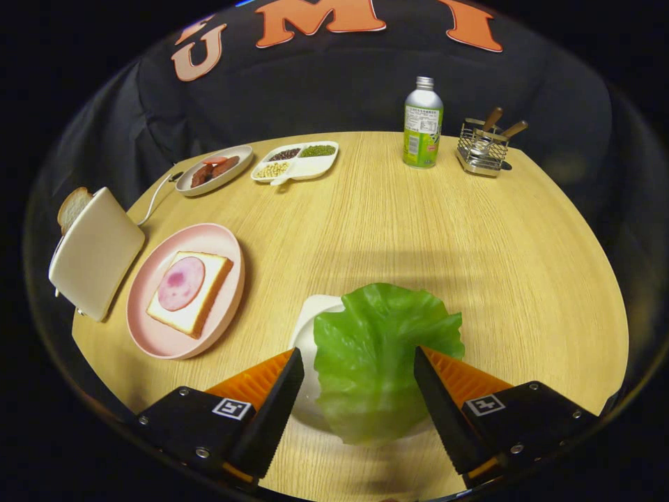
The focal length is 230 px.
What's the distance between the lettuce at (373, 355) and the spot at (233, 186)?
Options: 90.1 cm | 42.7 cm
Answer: 42.7 cm
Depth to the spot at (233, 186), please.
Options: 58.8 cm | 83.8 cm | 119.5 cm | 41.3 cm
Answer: 41.3 cm
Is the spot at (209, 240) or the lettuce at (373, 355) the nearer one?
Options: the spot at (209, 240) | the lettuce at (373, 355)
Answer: the lettuce at (373, 355)
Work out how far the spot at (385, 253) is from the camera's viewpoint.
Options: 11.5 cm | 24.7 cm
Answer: 24.7 cm
